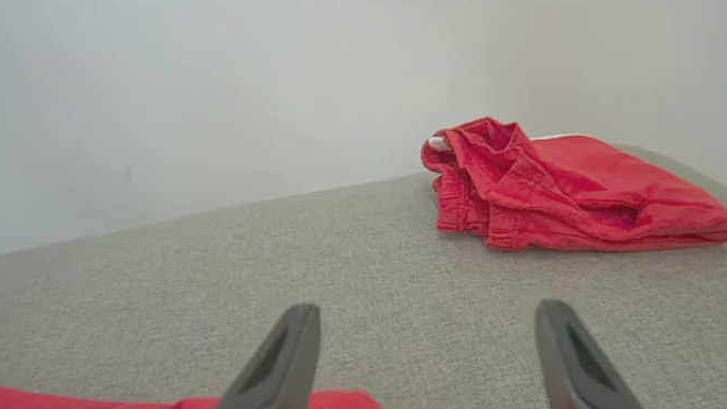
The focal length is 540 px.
The spot at pixel x=549, y=71 is how far from the camera in inches? No need to be exact. about 24 inches
Camera distance of the spot at pixel x=223, y=196 in inches? No need to be exact. about 25 inches
Tell me how far into the scene the spot at pixel x=407, y=232 sits, measured from the camera. In inches, please. No need to be exact. about 14 inches
